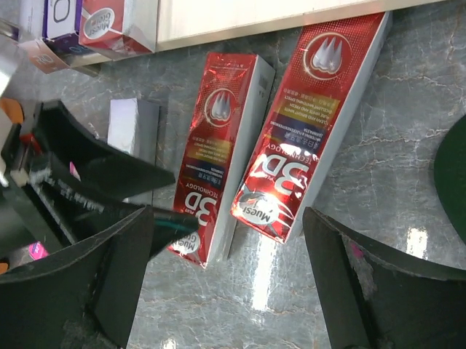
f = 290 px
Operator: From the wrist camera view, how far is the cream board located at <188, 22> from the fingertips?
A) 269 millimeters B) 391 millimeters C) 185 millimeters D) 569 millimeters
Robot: C) 185 millimeters
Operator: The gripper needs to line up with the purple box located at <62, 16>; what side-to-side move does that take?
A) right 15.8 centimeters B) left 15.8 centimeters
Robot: B) left 15.8 centimeters
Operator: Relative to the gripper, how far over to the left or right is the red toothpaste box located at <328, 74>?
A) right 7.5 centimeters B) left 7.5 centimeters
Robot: A) right 7.5 centimeters
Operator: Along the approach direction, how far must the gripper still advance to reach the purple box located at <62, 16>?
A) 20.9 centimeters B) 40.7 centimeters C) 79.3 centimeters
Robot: A) 20.9 centimeters
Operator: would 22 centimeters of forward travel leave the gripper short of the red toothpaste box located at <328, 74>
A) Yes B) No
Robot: B) No
